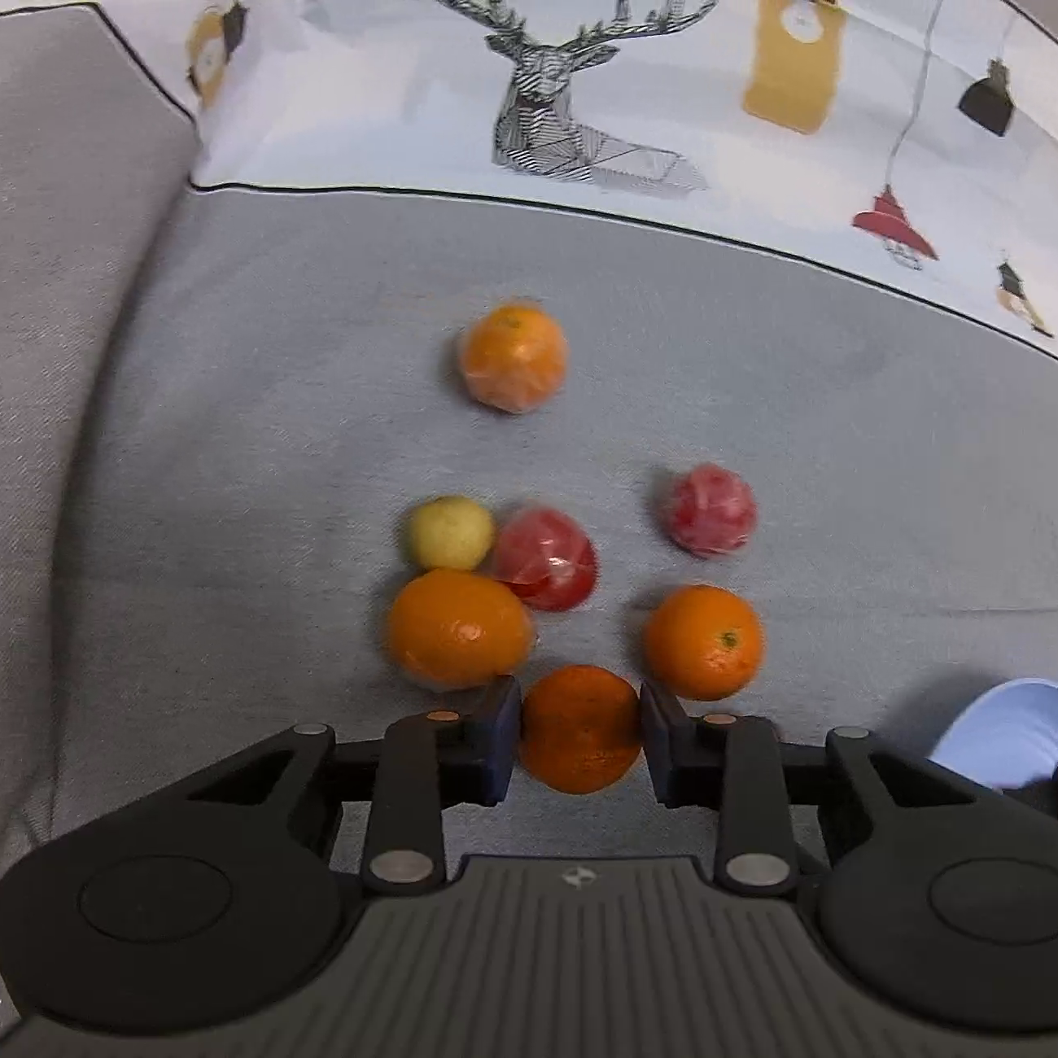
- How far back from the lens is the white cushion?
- Roughly 12.0 in
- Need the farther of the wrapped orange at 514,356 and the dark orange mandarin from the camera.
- The wrapped orange
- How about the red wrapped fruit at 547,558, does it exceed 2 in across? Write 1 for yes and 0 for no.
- 0
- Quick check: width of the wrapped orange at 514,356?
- Roughly 1.5 in
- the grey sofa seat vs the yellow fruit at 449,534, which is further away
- The grey sofa seat
